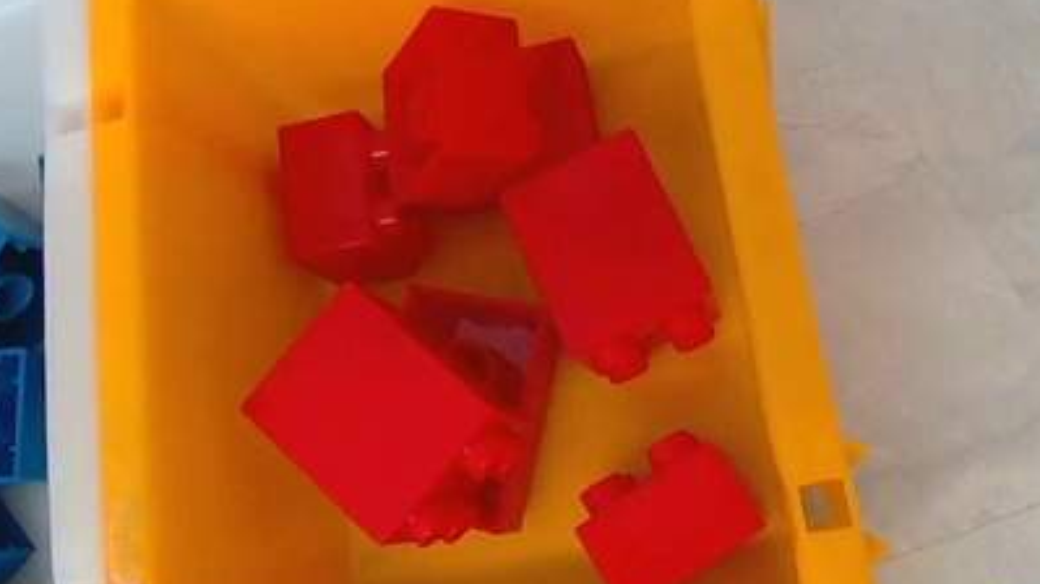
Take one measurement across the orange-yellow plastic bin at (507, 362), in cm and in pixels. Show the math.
Actual size ≈ 12.2 cm
Edges: (97, 447), (815, 299)
Apparent size = sqrt((815 - 97)^2 + (447 - 299)^2) = 733 px
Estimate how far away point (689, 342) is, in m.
0.219
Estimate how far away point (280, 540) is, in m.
0.212
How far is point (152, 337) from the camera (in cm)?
18.2
